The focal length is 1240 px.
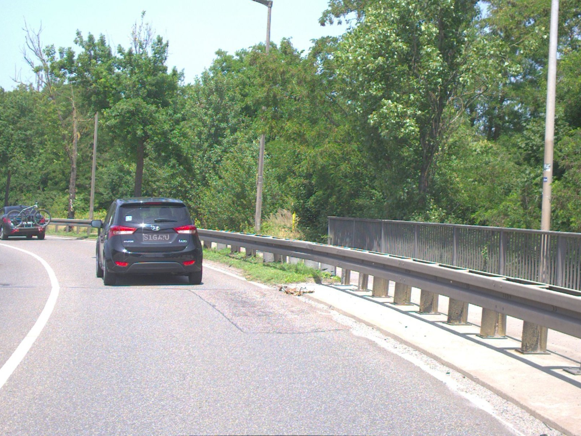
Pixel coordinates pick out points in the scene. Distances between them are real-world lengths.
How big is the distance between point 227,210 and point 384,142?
2740cm

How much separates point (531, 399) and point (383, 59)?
18660 millimetres

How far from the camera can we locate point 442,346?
12.2 metres

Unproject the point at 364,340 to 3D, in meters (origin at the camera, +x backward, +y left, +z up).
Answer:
(-13.14, -0.78, -1.28)

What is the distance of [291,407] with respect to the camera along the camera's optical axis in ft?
29.2

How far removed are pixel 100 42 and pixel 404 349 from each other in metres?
37.8

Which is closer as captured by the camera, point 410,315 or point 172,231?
point 410,315

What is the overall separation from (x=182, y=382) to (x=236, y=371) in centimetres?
85

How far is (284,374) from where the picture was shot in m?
10.5

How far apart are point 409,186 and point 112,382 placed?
1868 cm

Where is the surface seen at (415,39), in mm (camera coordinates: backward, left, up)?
(-27016, -2722, 3846)

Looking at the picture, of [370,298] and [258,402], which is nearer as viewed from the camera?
[258,402]

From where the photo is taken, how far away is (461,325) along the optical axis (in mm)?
13854

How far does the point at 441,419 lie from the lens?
8527 millimetres

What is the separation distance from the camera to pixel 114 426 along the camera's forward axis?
26.8 feet

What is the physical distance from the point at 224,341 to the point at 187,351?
966 millimetres

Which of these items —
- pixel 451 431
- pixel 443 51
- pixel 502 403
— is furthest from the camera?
pixel 443 51

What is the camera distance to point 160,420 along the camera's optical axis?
838cm

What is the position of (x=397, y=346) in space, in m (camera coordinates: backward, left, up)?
(-12.75, -1.09, -1.30)

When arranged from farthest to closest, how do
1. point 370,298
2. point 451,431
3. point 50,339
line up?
point 370,298
point 50,339
point 451,431

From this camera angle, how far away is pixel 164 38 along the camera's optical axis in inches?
1853

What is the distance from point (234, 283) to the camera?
73.4ft

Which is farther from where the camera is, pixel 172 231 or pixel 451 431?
pixel 172 231
